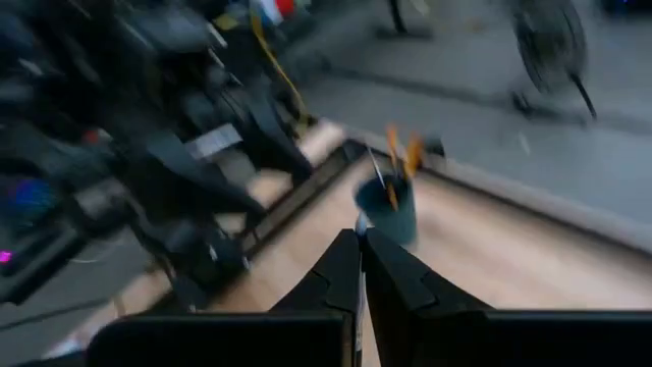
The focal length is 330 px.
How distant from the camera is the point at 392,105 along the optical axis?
2366mm

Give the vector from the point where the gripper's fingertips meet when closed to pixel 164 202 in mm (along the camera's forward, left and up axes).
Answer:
(99, 117, 6)

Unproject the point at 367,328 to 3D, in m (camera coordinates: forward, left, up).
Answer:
(0.424, -0.045, -0.188)

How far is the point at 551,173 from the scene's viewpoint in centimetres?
150.9

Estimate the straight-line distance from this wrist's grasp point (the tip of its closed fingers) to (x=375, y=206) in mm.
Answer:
356

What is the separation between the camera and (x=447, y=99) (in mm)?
2198

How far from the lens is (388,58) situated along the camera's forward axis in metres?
2.908

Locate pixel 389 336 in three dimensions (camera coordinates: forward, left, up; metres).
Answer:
(0.073, -0.013, -0.034)

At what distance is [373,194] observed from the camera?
0.465 meters

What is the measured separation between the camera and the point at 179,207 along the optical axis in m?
0.211

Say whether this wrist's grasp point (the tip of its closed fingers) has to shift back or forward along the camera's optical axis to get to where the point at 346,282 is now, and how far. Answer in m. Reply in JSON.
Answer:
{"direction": "back", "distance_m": 0.041}

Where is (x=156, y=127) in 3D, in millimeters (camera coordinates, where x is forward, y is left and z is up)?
(229, 123, 38)

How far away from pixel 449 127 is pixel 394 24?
5.853 ft

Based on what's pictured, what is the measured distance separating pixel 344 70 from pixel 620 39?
1.964 metres

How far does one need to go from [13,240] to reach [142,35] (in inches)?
32.63

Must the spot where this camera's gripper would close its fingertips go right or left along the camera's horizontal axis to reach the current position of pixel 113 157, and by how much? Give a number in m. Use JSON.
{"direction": "left", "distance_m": 0.139}

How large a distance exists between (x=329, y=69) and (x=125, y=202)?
3.169 m

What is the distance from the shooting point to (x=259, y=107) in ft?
0.816

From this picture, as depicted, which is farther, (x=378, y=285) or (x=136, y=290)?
(x=136, y=290)

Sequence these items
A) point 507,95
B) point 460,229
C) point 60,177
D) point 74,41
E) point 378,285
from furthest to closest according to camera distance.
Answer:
point 507,95 → point 460,229 → point 74,41 → point 60,177 → point 378,285

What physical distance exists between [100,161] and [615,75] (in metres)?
2.426

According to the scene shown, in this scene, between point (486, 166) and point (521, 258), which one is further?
point (486, 166)

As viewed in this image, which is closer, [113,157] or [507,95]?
[113,157]

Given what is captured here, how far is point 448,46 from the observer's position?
269.6 centimetres

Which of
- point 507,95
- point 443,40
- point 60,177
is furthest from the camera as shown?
point 443,40

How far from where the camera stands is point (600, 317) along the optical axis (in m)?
0.035

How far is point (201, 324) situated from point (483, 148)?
6.352ft
